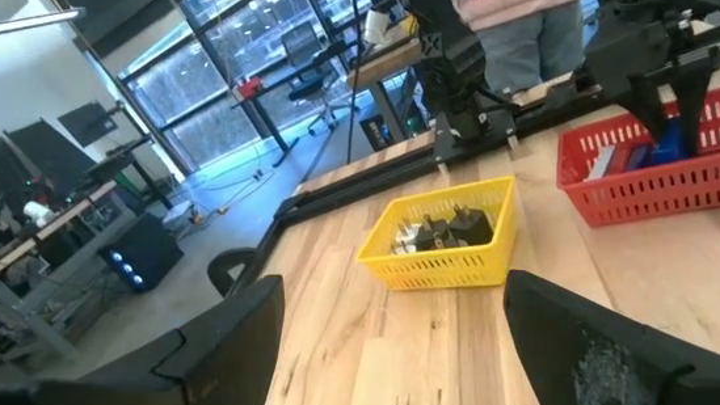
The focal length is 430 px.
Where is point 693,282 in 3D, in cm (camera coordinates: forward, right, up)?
(30.0, 23.9, -5.7)

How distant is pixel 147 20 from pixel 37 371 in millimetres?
3406

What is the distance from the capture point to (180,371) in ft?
0.193

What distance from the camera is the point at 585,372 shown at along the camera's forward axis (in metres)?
0.074

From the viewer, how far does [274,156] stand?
4.780 metres

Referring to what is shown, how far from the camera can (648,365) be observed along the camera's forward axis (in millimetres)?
60

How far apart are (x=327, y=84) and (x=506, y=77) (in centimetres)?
342.2

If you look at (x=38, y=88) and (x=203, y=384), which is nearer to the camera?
(x=203, y=384)

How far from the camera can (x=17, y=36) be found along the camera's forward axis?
159.55 inches

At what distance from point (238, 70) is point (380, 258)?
14.930 feet

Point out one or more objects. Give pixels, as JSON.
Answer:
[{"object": "patterned sweater", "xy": [514, 12]}]

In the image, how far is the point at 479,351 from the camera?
341 mm

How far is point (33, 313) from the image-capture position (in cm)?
286.1

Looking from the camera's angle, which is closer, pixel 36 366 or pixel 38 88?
pixel 36 366

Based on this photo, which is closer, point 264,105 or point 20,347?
point 20,347

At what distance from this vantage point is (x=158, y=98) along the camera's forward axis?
4729 mm

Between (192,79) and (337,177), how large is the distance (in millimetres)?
4373

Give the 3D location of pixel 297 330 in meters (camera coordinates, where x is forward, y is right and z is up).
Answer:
(0.490, -0.073, -0.150)
